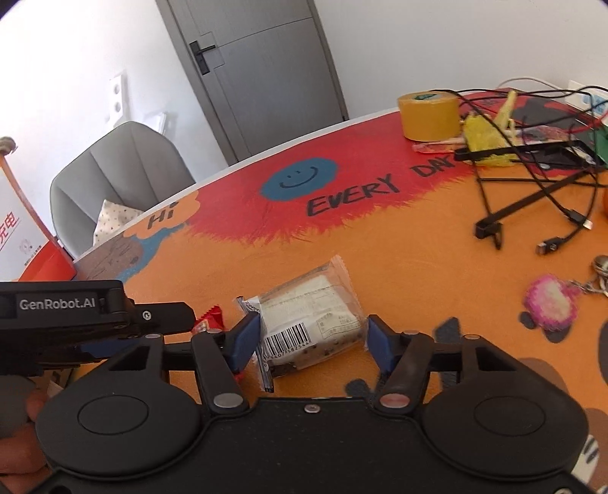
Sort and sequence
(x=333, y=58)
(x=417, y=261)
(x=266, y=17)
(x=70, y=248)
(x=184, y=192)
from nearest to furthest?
(x=417, y=261) < (x=184, y=192) < (x=70, y=248) < (x=266, y=17) < (x=333, y=58)

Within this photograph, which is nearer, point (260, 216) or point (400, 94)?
point (260, 216)

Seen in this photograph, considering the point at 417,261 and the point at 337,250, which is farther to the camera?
the point at 337,250

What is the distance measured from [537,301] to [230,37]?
5.985 ft

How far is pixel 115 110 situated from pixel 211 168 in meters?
0.781

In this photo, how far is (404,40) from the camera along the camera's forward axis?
2.528 feet

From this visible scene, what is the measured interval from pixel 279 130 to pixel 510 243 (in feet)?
5.812

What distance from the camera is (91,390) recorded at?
0.155 ft

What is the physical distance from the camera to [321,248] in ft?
0.754

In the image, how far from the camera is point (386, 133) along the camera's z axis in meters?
0.356

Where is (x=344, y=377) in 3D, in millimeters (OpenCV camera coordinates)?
(18, 71, 147)

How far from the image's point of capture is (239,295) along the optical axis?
219 mm

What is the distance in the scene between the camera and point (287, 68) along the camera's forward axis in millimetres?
1488

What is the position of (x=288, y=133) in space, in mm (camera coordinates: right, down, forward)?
(-155, -772, 1754)

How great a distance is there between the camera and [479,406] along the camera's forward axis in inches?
1.91

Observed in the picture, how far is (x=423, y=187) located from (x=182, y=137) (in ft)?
5.700

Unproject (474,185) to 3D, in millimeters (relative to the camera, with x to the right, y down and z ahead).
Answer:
(151, -61, 230)

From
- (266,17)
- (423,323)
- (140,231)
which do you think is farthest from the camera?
(266,17)

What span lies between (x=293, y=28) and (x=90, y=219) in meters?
1.519

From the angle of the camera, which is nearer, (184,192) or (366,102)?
(184,192)

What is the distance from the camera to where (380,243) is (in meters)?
0.214

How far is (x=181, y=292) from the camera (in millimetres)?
242

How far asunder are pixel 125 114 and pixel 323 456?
6.231ft
